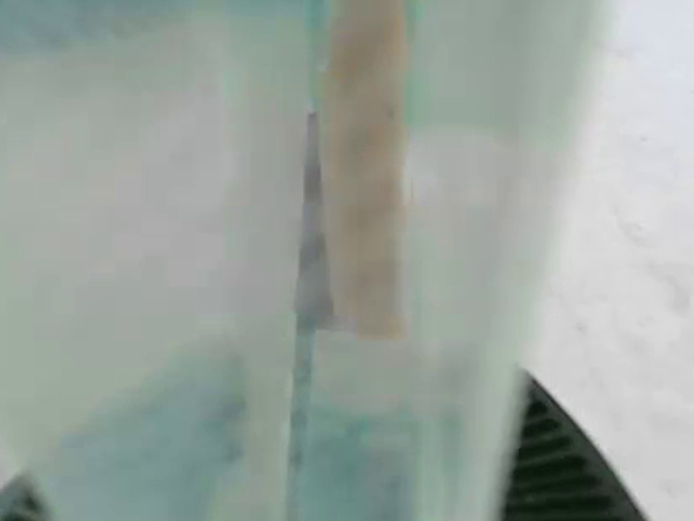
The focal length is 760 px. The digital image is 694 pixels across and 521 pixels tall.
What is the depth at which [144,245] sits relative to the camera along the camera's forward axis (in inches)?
7.30

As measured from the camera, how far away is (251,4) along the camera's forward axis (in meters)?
0.238

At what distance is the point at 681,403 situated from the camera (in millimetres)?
229

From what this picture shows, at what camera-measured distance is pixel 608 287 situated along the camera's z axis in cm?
25.4

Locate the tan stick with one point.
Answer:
(366, 155)

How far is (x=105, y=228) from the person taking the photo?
0.188 m

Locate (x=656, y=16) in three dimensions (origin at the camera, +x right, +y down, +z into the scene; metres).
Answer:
(0.138, -0.110, 0.355)

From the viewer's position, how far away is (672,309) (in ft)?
0.820

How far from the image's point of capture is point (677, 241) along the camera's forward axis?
269mm

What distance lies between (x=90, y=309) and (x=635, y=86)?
24.3 centimetres

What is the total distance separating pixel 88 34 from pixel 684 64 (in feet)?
0.795

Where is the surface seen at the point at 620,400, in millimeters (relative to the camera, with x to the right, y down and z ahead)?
(76, 38, 229)

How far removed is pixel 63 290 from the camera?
0.177m

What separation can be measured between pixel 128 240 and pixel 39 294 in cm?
2.5

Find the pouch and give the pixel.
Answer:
[159,223]
